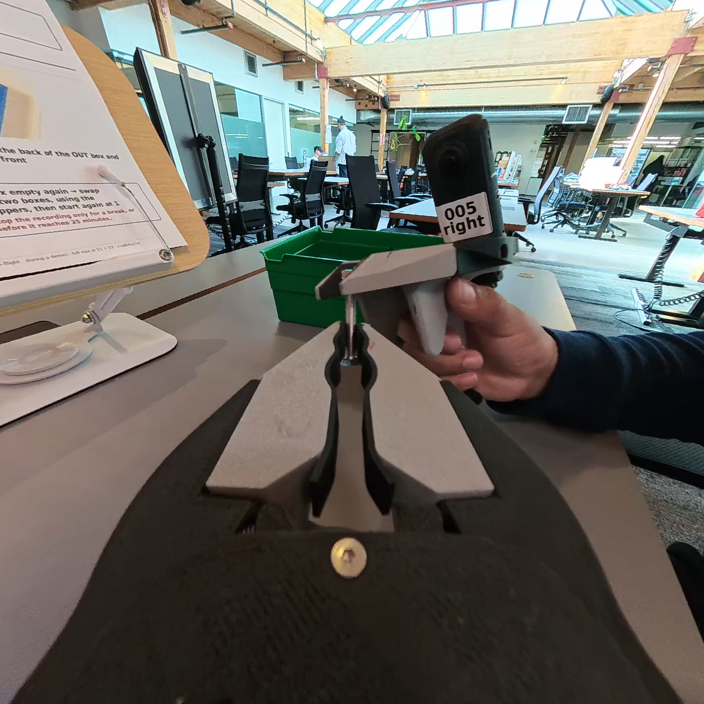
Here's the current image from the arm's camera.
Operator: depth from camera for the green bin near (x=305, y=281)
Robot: ~38.5cm.
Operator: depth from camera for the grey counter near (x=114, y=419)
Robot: ~26.5cm.
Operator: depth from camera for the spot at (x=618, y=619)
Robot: ~4.6cm.
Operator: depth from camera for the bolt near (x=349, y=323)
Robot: ~13.6cm.
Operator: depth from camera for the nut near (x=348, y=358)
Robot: ~14.0cm.
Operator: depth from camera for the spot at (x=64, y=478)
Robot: ~21.5cm.
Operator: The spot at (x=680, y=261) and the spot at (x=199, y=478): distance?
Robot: ~555.3cm.
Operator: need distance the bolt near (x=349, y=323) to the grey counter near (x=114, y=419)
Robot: ~25.8cm.
